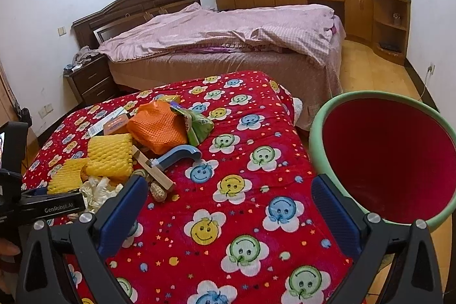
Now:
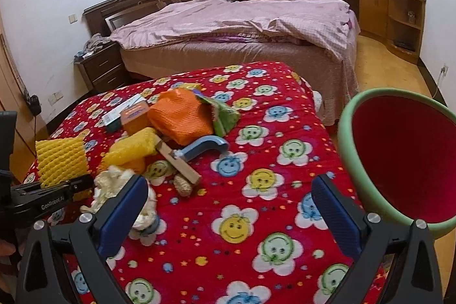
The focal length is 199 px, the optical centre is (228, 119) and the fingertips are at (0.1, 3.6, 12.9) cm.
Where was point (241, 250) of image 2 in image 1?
[210, 251]
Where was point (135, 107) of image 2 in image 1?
[117, 119]
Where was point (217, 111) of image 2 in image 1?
[191, 121]
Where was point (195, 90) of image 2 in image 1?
[172, 102]
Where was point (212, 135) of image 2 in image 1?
[186, 144]
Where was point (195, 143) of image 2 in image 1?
[170, 152]
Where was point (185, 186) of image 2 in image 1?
[159, 192]
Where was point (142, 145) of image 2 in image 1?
[121, 155]
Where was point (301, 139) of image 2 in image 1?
[271, 145]
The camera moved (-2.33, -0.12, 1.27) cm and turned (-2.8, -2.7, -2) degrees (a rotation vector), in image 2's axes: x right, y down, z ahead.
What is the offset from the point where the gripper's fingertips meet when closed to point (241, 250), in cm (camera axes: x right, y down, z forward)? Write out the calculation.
Match in image 1: (210, 251)
Lens distortion: too large to triangulate
Estimated depth ≈ 13.8 cm
Right of the camera ≈ 1.1 cm
Down from the camera ≈ 10.7 cm
From the fingertips = (right, down, depth) - fingertips = (1.1, 10.7, 13.8) - (0.1, 3.6, 12.9) = (1.0, 7.1, 0.9) cm
If I closed now, would that point be between the fingertips? no
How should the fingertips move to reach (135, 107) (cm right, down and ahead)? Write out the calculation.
Match in image 1: (117, 119)
Lens distortion: too large to triangulate
Estimated depth ≈ 26.9 cm
Right of the camera ≈ -13.6 cm
Down from the camera ≈ -1.8 cm
From the fingertips = (right, down, depth) - fingertips = (-13.6, -1.8, 26.9) - (0.1, 3.6, 12.9) = (-13.7, -5.4, 14.0) cm
If I closed now, would that point be between the fingertips? no
